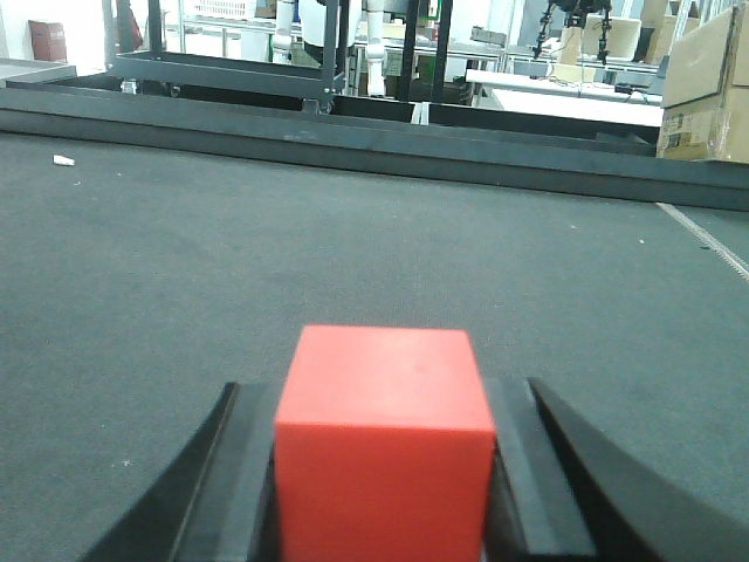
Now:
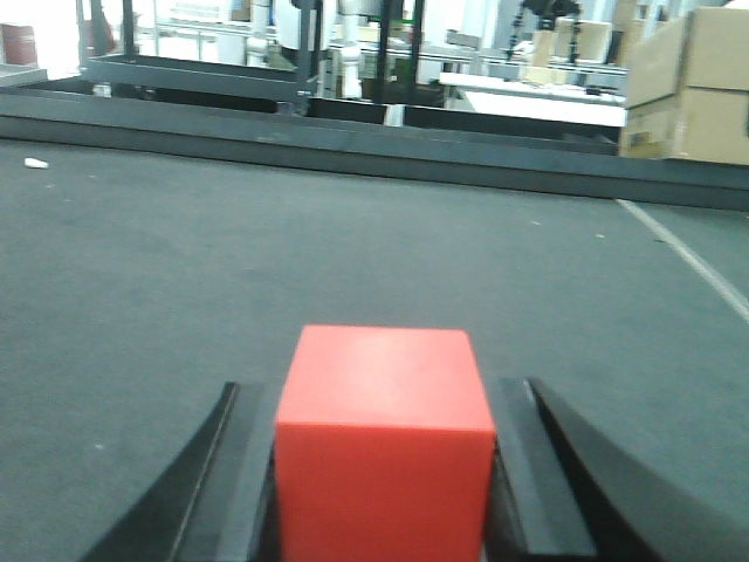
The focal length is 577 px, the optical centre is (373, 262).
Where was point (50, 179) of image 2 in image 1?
[78, 177]
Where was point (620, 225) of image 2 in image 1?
[661, 229]
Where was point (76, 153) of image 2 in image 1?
[104, 151]
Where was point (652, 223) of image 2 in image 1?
[696, 228]
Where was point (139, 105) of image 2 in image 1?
[166, 103]
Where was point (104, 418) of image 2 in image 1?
[132, 430]
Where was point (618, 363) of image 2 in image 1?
[669, 379]
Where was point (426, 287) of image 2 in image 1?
[461, 293]
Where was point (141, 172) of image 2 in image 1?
[168, 170]
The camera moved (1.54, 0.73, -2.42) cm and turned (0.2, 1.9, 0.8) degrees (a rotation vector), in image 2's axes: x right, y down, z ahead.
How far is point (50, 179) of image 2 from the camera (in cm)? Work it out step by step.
Same point in image 1: (78, 177)
Lens distortion: small
With the camera's turn undone = (78, 177) rotated by (-0.2, -1.9, -0.8) degrees = (52, 182)
Disparity in y = 182 - 179 = 3 px, too small to triangulate
Depth ≈ 87.2 cm
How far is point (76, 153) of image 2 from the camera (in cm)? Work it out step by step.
Same point in image 1: (104, 151)
Lens distortion: small
With the camera's turn undone = (104, 151) rotated by (-0.2, -1.9, -0.8) degrees = (79, 155)
Disparity in x = 79 - 76 = 3 px, too small to triangulate
Depth ≈ 100.5 cm
